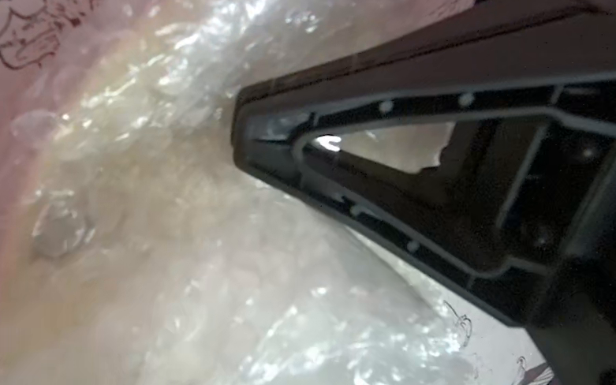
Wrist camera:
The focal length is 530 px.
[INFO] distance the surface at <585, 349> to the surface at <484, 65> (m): 0.06
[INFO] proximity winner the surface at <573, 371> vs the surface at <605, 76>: surface at <605, 76>
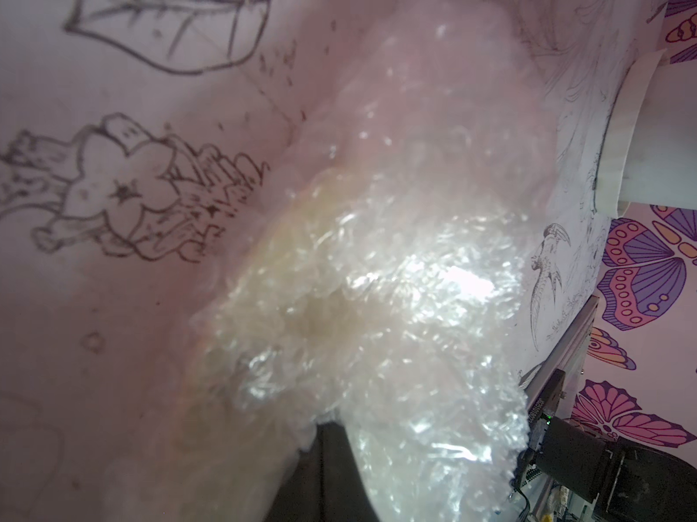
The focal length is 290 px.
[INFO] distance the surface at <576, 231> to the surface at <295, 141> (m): 0.35
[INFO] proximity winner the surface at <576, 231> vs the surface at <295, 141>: surface at <295, 141>
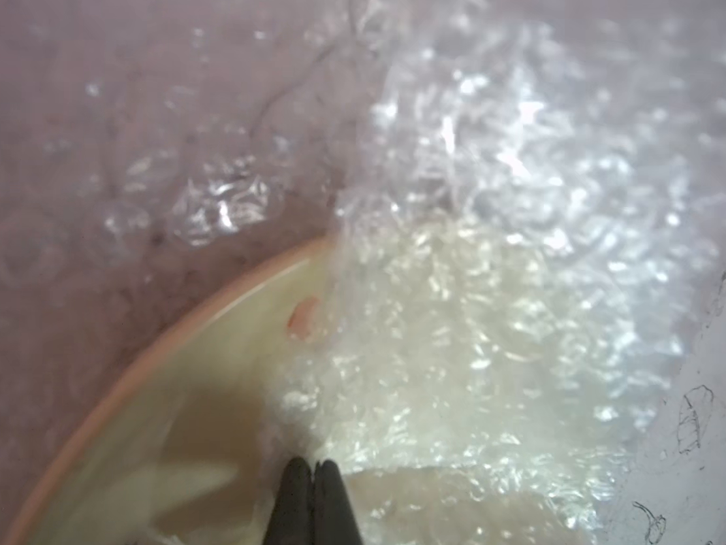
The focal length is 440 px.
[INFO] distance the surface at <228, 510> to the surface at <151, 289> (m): 0.05
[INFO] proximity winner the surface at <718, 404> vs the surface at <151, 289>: surface at <151, 289>
